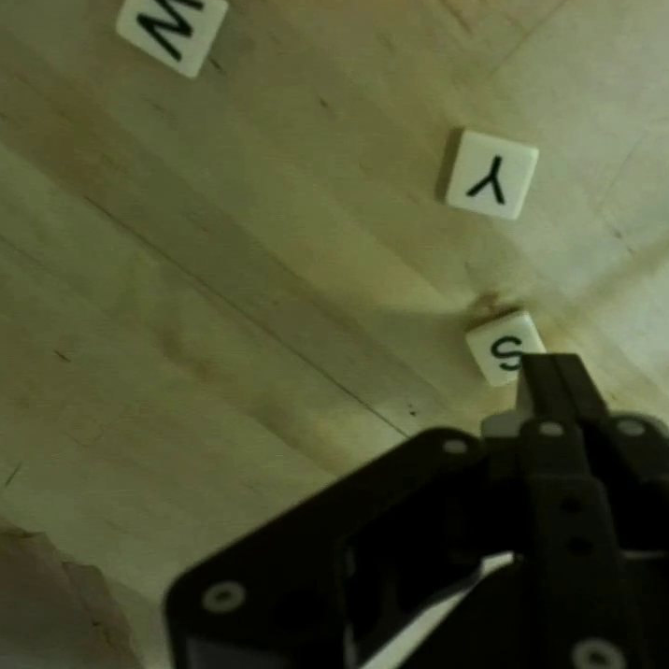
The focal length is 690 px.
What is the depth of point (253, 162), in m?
0.169
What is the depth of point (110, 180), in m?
0.172
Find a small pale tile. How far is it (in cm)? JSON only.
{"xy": [494, 161], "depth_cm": 16.3}
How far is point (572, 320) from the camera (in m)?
0.189
